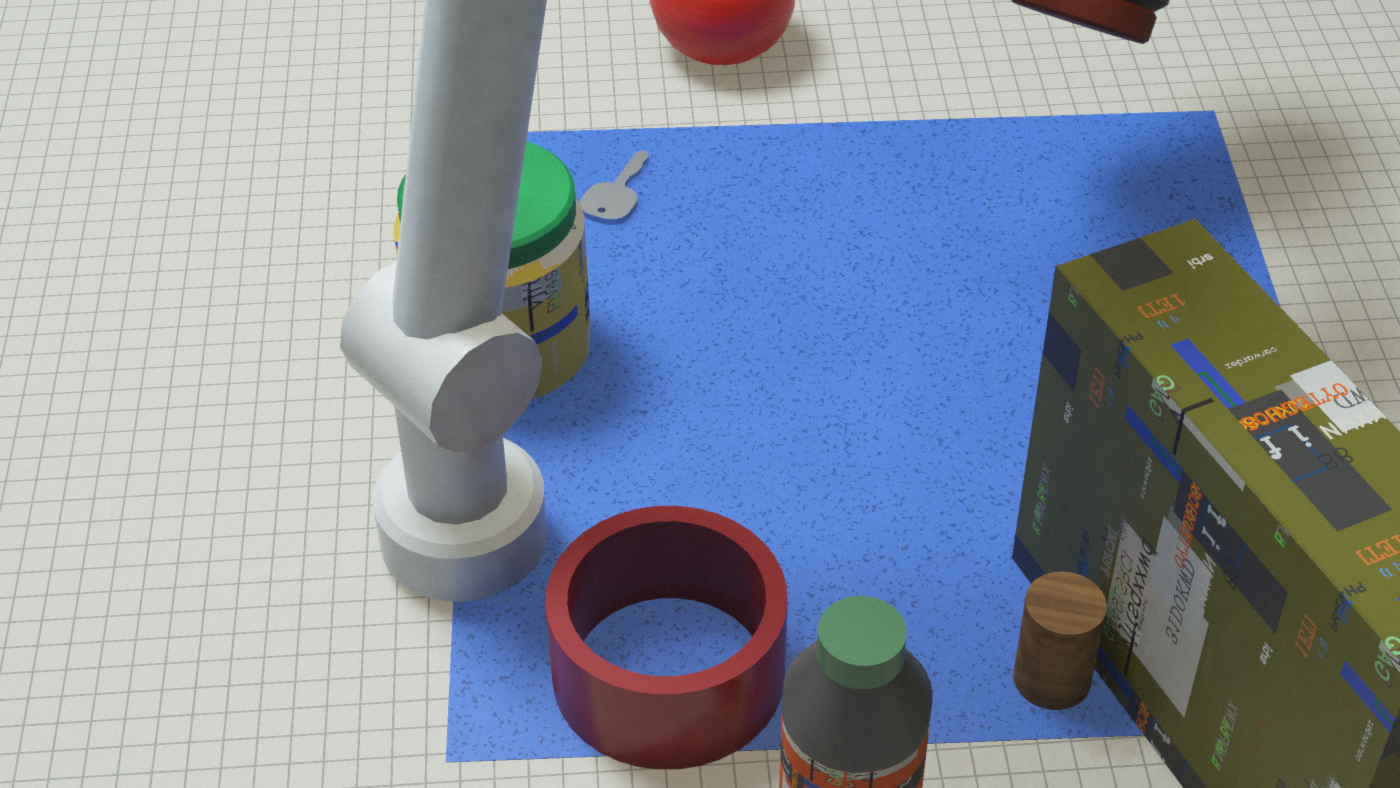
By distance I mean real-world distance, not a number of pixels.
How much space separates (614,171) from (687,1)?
9.6 cm

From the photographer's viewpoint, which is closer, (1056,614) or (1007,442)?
(1056,614)

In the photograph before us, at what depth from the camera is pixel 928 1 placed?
1.178 m

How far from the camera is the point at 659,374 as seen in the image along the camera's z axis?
978 millimetres

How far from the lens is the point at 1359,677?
68.2 centimetres

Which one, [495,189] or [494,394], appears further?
[494,394]

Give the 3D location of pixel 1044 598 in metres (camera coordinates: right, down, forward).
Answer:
(0.131, 0.078, 0.825)

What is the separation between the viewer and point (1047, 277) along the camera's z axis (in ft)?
3.352

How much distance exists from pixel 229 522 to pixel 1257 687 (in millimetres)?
430

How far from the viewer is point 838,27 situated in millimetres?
1162

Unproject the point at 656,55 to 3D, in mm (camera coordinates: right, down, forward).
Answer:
(-23, -179, 1146)

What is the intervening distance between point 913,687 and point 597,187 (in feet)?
1.305

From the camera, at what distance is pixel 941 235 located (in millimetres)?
1043

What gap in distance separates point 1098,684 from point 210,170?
0.513 m

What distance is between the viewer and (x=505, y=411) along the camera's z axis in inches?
32.61

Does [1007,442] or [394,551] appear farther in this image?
[1007,442]

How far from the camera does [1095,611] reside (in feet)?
2.692
